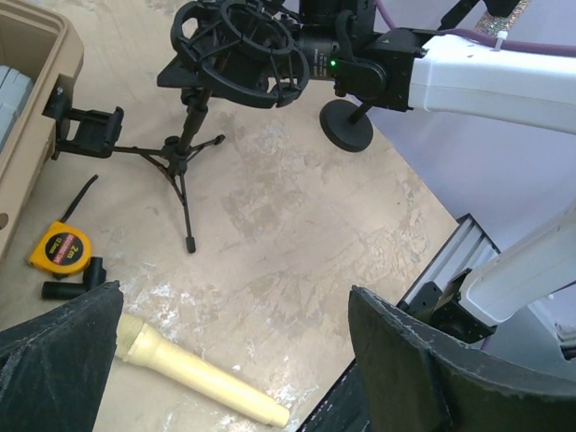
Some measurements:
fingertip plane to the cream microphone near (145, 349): 10.5 cm
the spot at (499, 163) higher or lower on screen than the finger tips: higher
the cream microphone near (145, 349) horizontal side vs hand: left
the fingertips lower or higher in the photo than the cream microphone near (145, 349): higher
